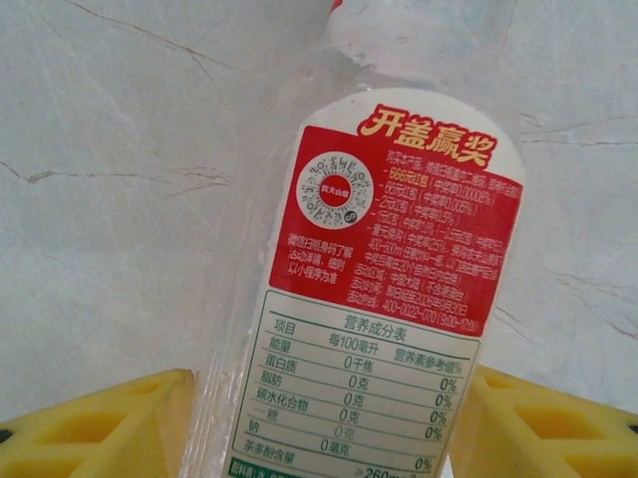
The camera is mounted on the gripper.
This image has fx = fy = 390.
Question: What depth would a depth sensor at the camera report for point (x=166, y=56)? No need to be exact.
Answer: Roughly 0.12 meters

Question: Determine whether point (x=507, y=169) is positioned at a distance of less than 0.09 meters from the camera.
Answer: Yes

Question: distance from camera to point (x=100, y=59)? No need to be exact.
Answer: Roughly 0.12 meters

Question: Tell me the distance from the viewpoint to point (x=459, y=181). No need to be exact.
Answer: Roughly 0.06 meters

Question: point (x=118, y=281) further from lens than point (x=285, y=283)
Answer: Yes

Question: How far does point (x=89, y=324) lie from the point of view of this shot? No need to be exact.
Answer: Roughly 0.13 meters

Question: Could you work out the distance between point (x=118, y=281) and point (x=507, y=169)? No need to be exact.
Answer: Roughly 0.12 meters

